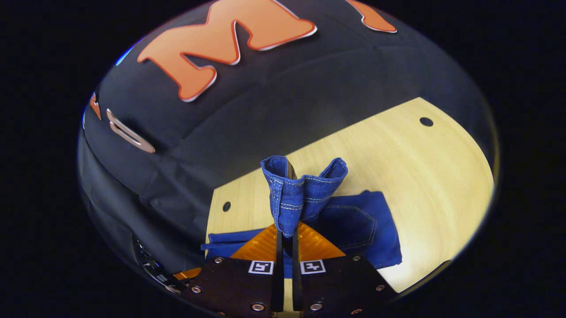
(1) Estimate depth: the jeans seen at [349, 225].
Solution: 26.5 centimeters
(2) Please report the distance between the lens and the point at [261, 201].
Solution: 51.1 centimeters
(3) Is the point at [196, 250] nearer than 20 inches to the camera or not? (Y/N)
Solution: N
